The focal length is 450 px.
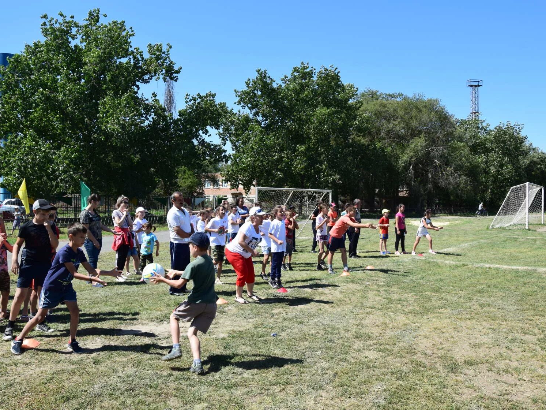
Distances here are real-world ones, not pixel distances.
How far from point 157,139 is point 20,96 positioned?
9.18 meters

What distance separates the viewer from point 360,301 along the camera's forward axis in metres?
8.36

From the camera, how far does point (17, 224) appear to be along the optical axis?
22.1 metres

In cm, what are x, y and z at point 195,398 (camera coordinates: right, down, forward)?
(-74, 184, 427)

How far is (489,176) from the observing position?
56.1m

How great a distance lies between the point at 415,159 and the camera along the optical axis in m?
47.7

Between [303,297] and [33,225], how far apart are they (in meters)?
4.80

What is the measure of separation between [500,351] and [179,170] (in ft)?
148

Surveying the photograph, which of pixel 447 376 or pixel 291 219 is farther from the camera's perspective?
pixel 291 219

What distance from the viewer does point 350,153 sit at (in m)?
43.7

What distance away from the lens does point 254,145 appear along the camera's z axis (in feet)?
128

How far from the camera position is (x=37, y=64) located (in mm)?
30241

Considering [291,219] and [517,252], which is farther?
[517,252]

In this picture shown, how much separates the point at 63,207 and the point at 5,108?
366 inches

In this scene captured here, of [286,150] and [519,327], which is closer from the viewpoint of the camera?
[519,327]

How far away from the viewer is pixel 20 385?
445 centimetres

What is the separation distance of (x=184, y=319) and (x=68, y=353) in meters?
1.49

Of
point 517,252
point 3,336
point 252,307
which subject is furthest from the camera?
point 517,252

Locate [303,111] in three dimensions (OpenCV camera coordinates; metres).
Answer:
(2.80, -8.51, 40.93)

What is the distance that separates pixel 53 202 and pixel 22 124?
7125 millimetres

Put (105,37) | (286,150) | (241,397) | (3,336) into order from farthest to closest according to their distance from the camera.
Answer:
(286,150) → (105,37) → (3,336) → (241,397)

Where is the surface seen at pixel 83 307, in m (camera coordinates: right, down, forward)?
(-3.19, 1.72, 7.57)

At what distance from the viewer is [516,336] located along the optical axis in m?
6.33
